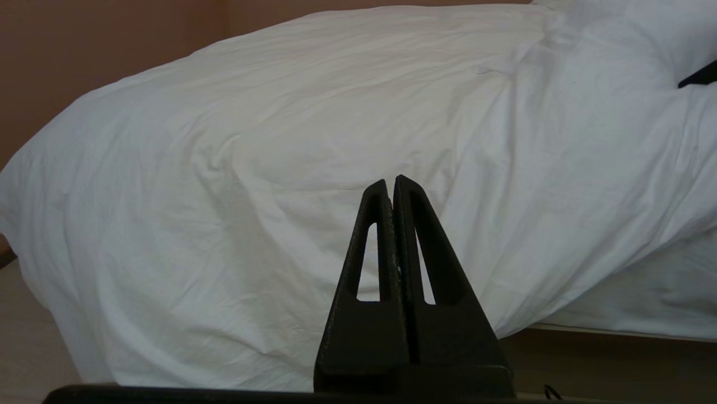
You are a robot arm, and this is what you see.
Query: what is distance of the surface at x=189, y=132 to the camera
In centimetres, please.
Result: about 51.5 cm
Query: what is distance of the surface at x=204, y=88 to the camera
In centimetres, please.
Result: about 62.3 cm
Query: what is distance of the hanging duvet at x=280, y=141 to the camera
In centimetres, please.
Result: about 49.5 cm
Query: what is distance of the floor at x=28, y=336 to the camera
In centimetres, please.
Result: about 94.3 cm
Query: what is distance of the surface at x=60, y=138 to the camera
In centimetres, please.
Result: about 56.6 cm
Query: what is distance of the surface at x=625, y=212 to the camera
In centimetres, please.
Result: about 38.3 cm
